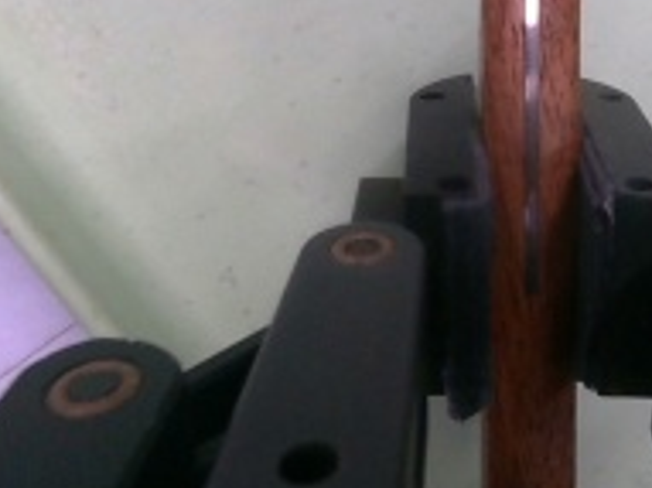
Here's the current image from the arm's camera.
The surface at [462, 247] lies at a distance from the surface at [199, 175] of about 45 mm.
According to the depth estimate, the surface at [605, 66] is 109 mm from the camera.
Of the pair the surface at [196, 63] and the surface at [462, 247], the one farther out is the surface at [196, 63].
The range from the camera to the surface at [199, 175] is 109 mm.
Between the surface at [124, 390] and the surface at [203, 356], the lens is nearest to the surface at [124, 390].
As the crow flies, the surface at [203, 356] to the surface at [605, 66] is 74 mm.
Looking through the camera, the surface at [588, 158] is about 81 mm away.
